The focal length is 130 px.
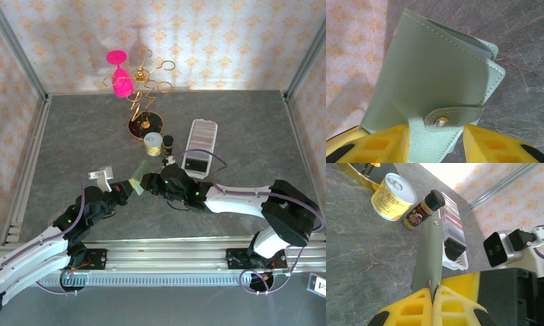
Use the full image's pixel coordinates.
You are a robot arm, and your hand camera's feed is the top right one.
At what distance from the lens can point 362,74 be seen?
1.788 ft

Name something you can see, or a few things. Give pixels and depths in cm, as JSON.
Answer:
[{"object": "green holder", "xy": [435, 78], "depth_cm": 8.7}]

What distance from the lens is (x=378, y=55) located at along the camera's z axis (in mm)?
585

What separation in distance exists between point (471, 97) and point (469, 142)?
3.0cm

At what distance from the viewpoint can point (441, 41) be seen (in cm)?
8.0

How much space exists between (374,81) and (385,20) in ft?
0.924

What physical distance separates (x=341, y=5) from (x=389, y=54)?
593 mm

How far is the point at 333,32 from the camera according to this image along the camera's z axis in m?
0.484

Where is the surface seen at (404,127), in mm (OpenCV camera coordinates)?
(-20, 30, 83)

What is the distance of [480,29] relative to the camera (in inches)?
7.71

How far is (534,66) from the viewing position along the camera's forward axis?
0.141 meters

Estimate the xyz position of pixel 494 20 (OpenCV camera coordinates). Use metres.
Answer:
(0.079, -0.082, 0.181)

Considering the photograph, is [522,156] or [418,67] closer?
[522,156]

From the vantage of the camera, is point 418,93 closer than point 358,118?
Yes

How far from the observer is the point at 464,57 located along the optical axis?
0.084 m

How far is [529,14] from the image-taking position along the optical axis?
14.9 centimetres

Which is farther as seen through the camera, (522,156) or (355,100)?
(355,100)

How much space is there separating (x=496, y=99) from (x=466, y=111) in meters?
0.094
